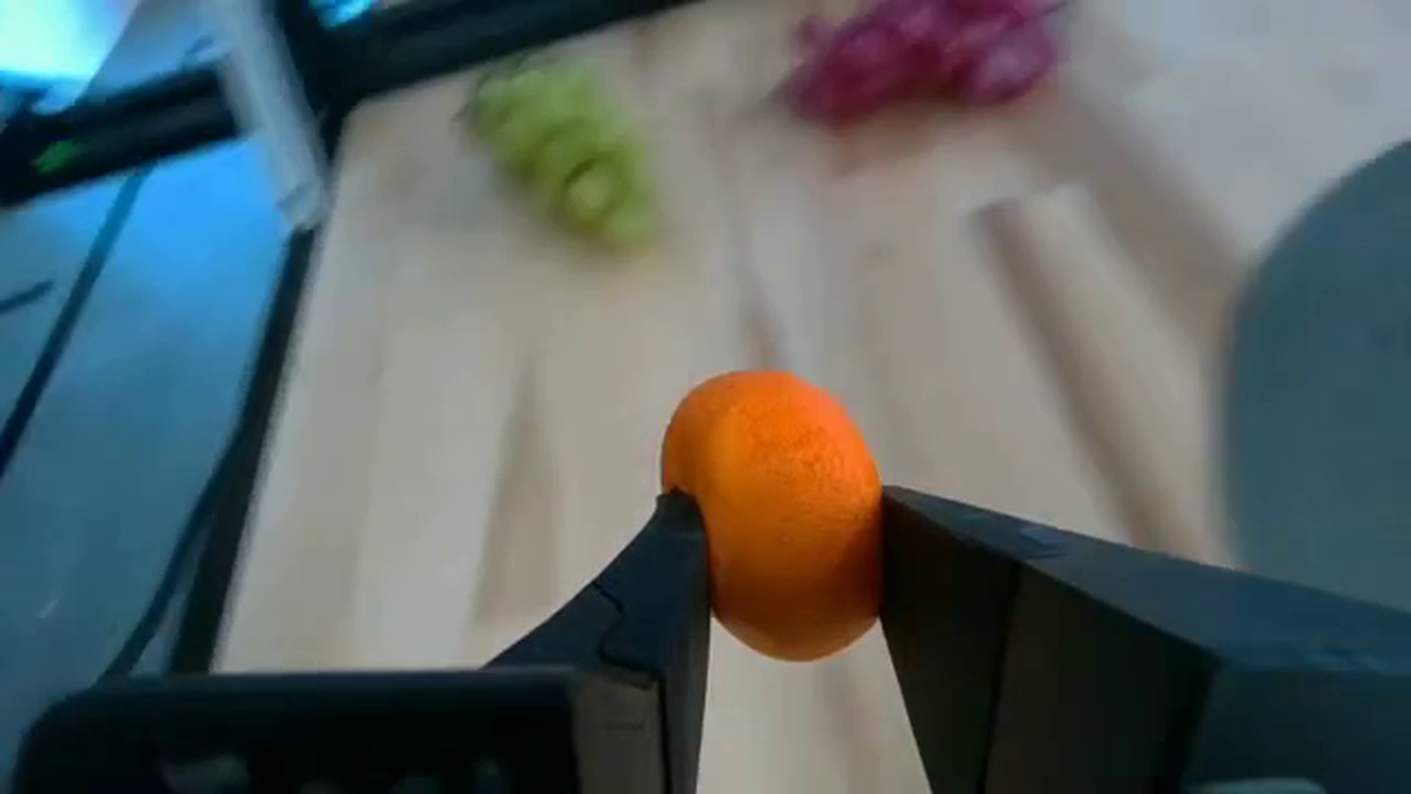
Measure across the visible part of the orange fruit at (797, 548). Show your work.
Actual span ~ 4.2 cm
Endpoints: (726, 375), (839, 648)
Apparent span = sqrt((839 - 726)**2 + (648 - 375)**2) = 295 px
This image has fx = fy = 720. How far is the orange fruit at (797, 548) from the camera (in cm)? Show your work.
Distance from the camera = focal length * actual span / apparent span = 720 * 4.2 / 295 = 10.3 cm
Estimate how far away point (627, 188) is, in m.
0.313
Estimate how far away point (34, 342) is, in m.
0.390
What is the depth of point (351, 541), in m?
0.275
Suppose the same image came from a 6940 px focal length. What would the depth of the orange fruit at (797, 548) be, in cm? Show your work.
Distance from the camera = focal length * actual span / apparent span = 6940 * 4.2 / 295 = 98.8 cm
